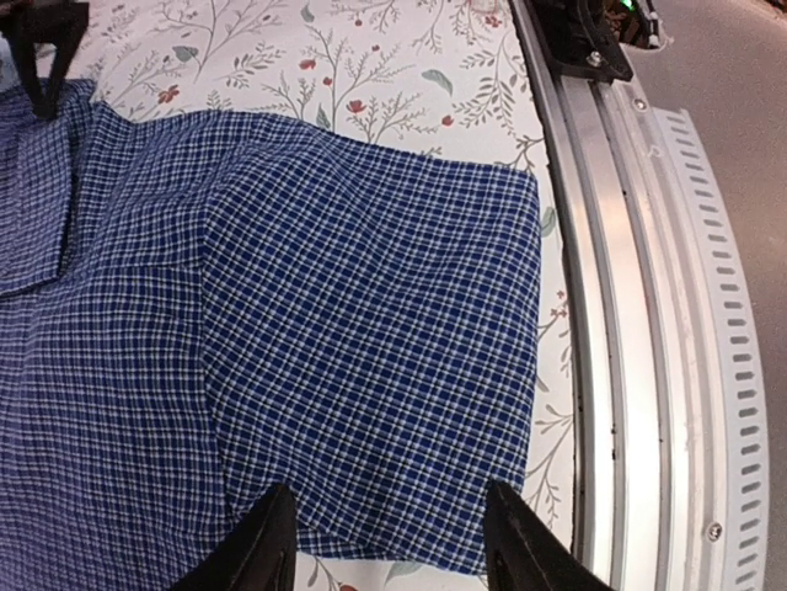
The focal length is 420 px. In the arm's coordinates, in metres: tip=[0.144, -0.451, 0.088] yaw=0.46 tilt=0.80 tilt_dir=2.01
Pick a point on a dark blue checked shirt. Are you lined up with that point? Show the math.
Dark blue checked shirt: pixel (250, 302)
Going straight down, the gripper lands at: (389, 477)
Gap right in the picture ≈ -0.063 m
Gap up in the picture ≈ 0.076 m
Picture right, in the arm's axes = (cos(yaw), sin(yaw)) = (cos(0.46), sin(0.46)) = (0.896, 0.444)
Picture up, in the arm's axes = (-sin(yaw), cos(yaw)) = (-0.444, 0.896)
Move = gap right × picture right + gap up × picture up = -0.063 × (0.896, 0.444) + 0.076 × (-0.444, 0.896) = (-0.090, 0.040) m
Target = tip + move = (0.144, -0.451) + (-0.090, 0.040) = (0.054, -0.411) m
Length of the move = √((-0.090)² + 0.040²) = 0.098 m
Lined up (within 0.02 m)? 0.098 ≥ 0.02, so no
